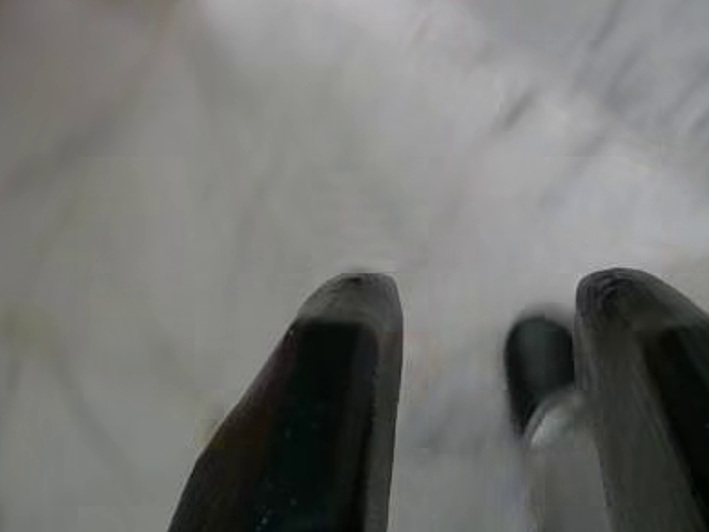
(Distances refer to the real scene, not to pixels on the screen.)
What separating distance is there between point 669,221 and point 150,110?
1.823ft

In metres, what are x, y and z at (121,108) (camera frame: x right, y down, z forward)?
(-0.257, -0.177, 0.842)

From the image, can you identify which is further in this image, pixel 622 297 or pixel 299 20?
pixel 299 20

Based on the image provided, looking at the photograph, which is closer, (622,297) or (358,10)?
(622,297)

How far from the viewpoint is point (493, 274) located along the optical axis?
2.154ft

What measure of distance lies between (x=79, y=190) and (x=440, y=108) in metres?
0.428

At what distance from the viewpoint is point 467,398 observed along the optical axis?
0.655m

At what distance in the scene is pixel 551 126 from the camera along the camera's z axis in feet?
2.128

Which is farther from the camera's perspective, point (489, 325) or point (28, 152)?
point (28, 152)

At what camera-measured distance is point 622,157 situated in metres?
0.630

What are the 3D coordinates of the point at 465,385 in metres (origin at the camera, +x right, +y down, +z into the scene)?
(0.101, 0.107, 0.656)

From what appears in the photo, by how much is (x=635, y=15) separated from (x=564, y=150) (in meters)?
0.141

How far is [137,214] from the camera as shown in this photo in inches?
32.17

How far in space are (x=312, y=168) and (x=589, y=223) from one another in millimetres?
268

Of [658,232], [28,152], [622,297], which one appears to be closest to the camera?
[622,297]

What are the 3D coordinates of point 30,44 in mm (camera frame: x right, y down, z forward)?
(-375, -259, 887)

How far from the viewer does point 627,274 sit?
93 millimetres

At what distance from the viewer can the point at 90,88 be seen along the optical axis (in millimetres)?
860

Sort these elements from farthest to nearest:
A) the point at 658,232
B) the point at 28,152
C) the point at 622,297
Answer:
1. the point at 28,152
2. the point at 658,232
3. the point at 622,297

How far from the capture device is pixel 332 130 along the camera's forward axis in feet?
2.335

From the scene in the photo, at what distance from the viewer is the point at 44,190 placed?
86.8 centimetres

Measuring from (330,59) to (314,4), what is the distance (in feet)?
0.203

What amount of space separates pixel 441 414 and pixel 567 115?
294 mm
